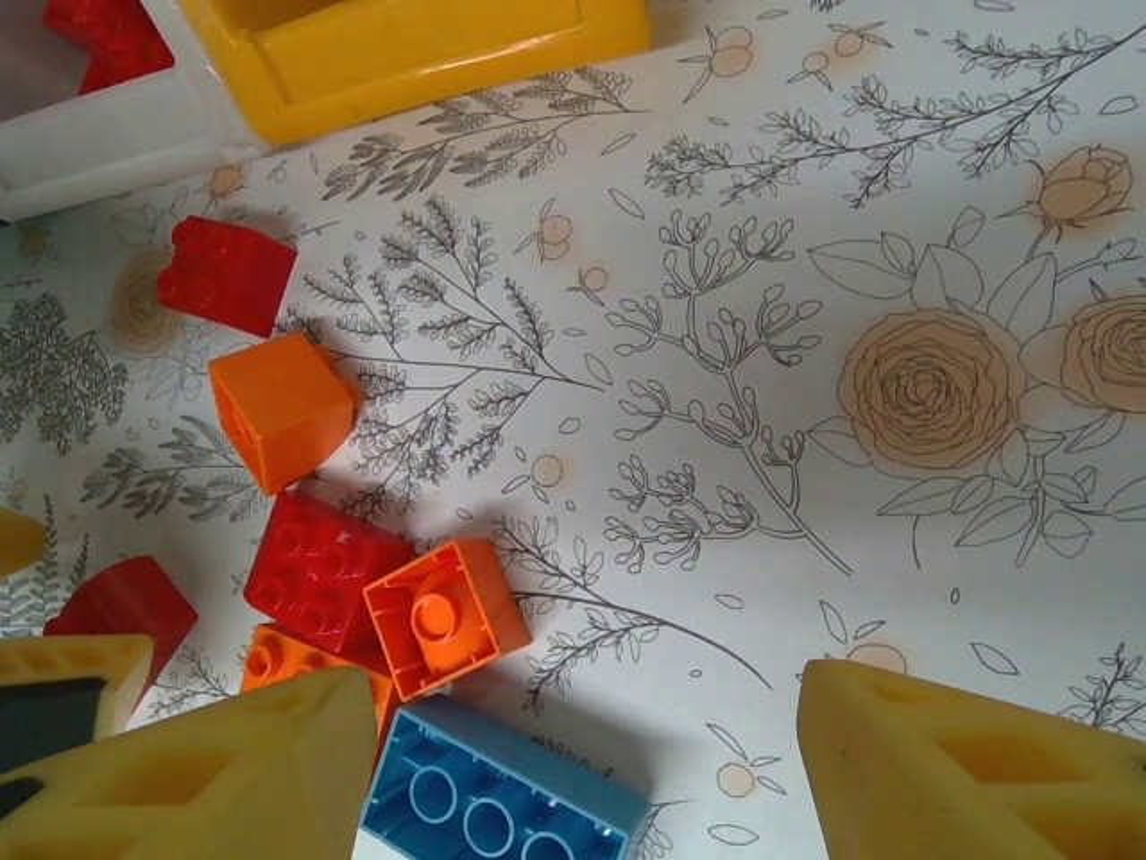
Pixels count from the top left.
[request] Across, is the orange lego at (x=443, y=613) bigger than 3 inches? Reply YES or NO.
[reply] NO
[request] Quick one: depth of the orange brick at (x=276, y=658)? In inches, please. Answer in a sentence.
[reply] The distance between the lens and the orange brick at (x=276, y=658) is 7.5 inches.
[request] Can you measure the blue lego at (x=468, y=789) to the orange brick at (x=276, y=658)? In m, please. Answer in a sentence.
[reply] distance from the blue lego at (x=468, y=789) to the orange brick at (x=276, y=658) is roughly 0.065 metres
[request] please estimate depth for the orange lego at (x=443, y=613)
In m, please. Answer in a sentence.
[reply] Relative to the camera, the orange lego at (x=443, y=613) sits at a depth of 0.181 metres.
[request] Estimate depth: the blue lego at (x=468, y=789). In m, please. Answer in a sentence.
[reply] The distance from the camera to the blue lego at (x=468, y=789) is 0.167 metres.
